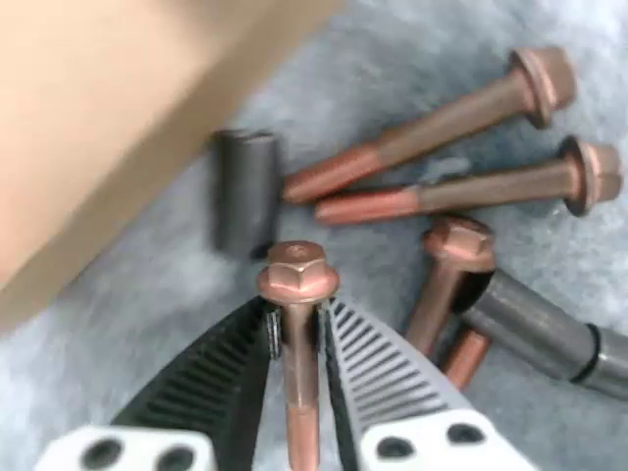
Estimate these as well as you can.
How far off is the copper bolt seen at (x=297, y=277) from whoever took this picture (inches)?
=> Around 3.9 in.
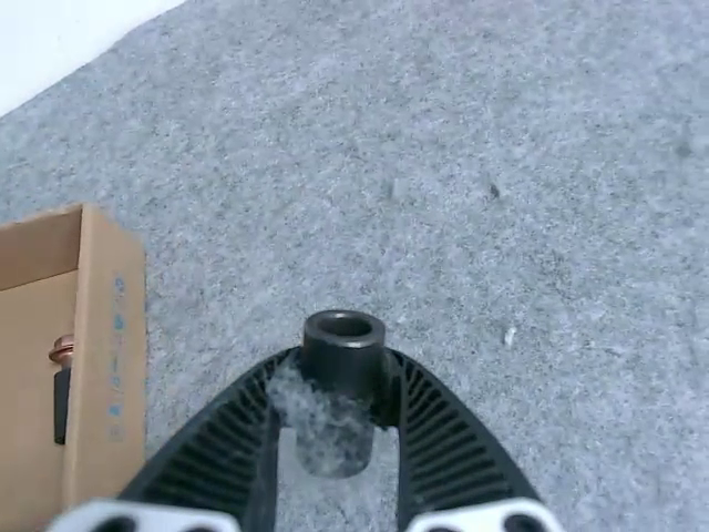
How far off is the dark sleeve seen at (x=341, y=359) from whoever took this picture (inches)?
=> Around 4.2 in.
